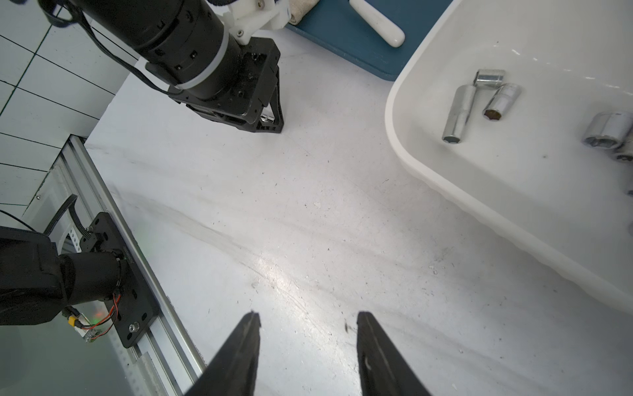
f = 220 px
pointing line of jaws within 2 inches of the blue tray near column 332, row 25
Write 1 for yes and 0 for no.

0

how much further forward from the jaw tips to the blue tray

~11.1 inches

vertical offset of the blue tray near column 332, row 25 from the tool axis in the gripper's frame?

up 5.7 inches

